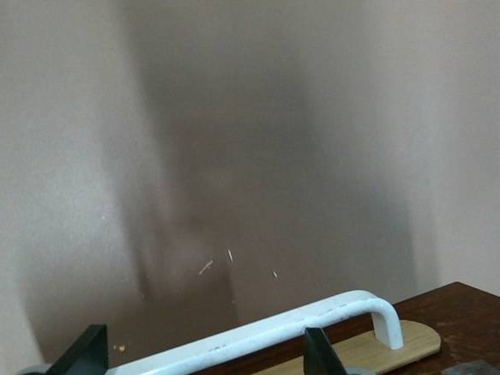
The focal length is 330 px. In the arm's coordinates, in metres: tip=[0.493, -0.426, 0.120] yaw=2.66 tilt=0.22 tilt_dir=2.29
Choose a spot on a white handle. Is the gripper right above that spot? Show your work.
White handle: at (152, 371)
Spot straight below the gripper: (207, 335)
Error right in the image ≈ -0.028 m
Error up in the image ≈ -0.005 m
Image right, in the arm's axes = (cos(yaw), sin(yaw)) = (cos(2.66), sin(2.66)) = (-0.886, 0.463)
Image up, in the arm's axes = (-sin(yaw), cos(yaw)) = (-0.463, -0.886)
Move = error right × image right + error up × image up = -0.028 × (-0.886, 0.463) + (-0.005) × (-0.463, -0.886) = (0.027, -0.009) m
Goal = tip + move = (0.493, -0.426) + (0.027, -0.009) = (0.520, -0.435) m
Length of the move = √(0.027² + (-0.009)²) = 0.028 m
Lined up (within 0.02 m)? 0.028 ≥ 0.02, so no
